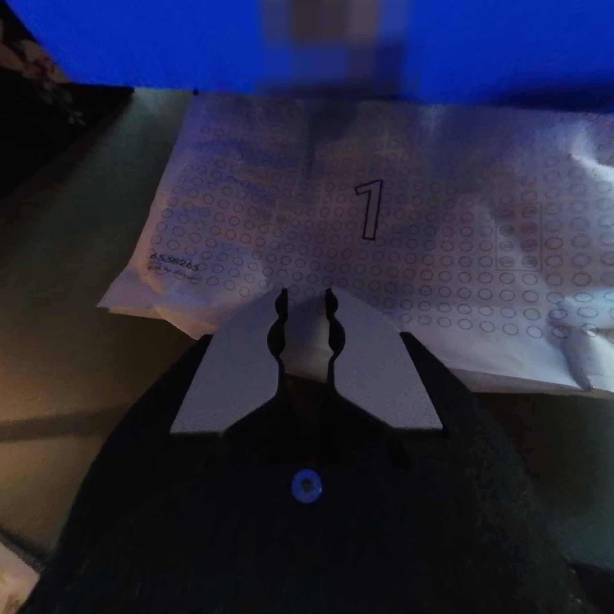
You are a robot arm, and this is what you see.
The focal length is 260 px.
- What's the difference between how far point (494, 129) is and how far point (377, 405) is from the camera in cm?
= 6.4
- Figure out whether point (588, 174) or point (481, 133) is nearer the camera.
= point (588, 174)
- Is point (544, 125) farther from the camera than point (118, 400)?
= no
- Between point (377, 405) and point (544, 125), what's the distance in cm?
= 15.9
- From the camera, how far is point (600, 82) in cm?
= 10.3
